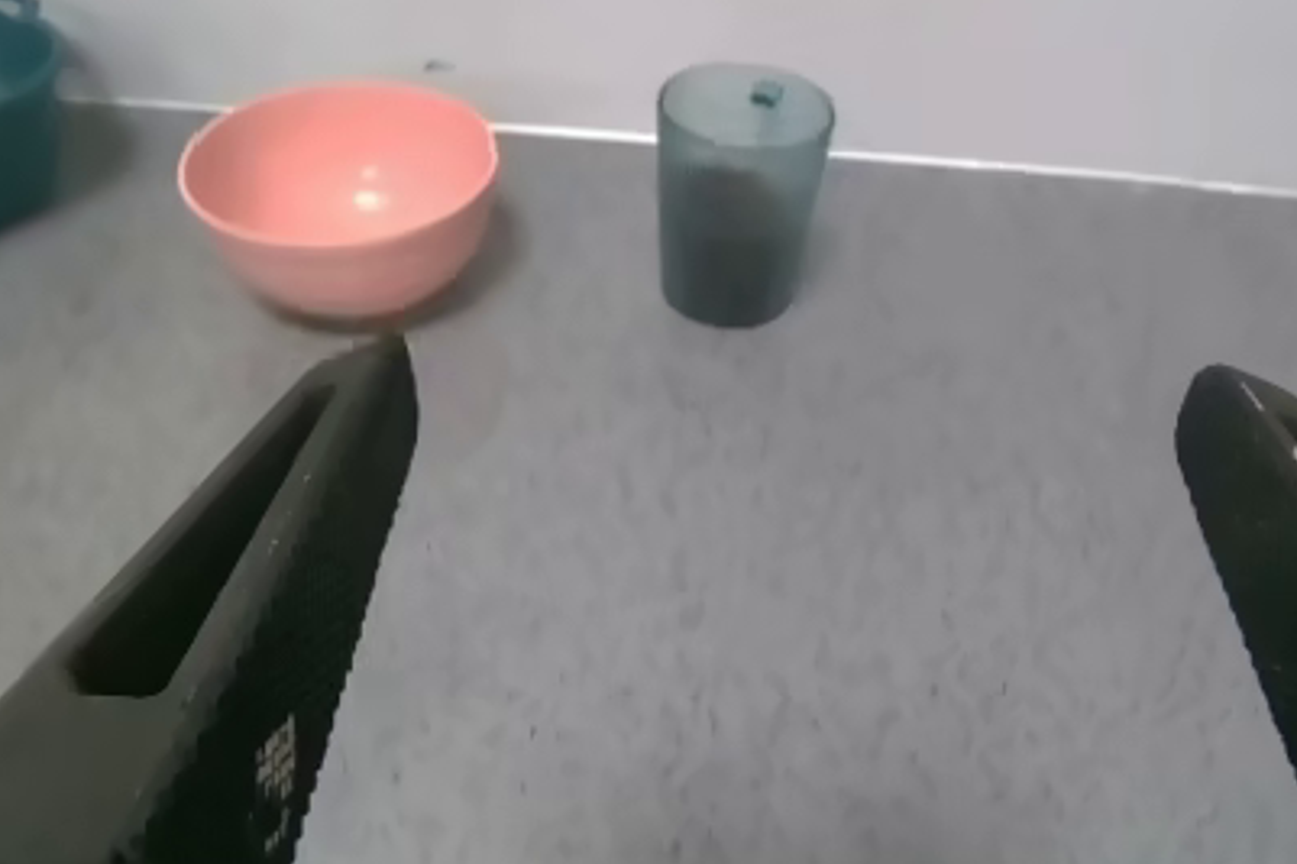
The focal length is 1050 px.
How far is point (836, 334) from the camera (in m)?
0.552
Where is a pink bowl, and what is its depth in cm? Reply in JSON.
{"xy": [337, 176], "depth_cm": 56.4}
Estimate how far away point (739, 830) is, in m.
0.357
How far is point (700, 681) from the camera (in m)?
0.397
